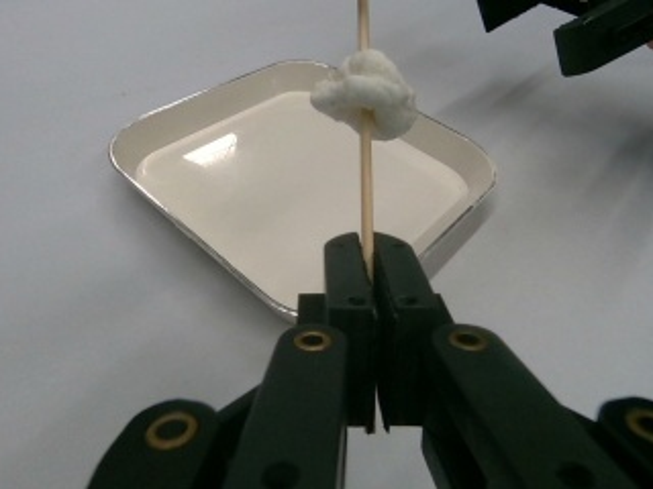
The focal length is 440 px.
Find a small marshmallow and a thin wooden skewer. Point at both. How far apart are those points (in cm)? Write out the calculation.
Small marshmallow: at (364, 86), depth ≈ 11.9 cm
Thin wooden skewer: at (368, 241), depth ≈ 10.6 cm
Offset across the image ≈ 4.2 cm
Depth offset = 11.9 − 10.6 = 1.3 cm
Straight-line distance = √(offset across the image² + depth offset²) = √(4.2² + 1.3²) = 4.4 cm
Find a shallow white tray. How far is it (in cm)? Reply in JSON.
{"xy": [237, 159], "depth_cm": 23.3}
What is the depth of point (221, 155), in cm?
23.4
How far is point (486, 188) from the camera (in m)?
0.215
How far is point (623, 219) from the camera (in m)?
0.239
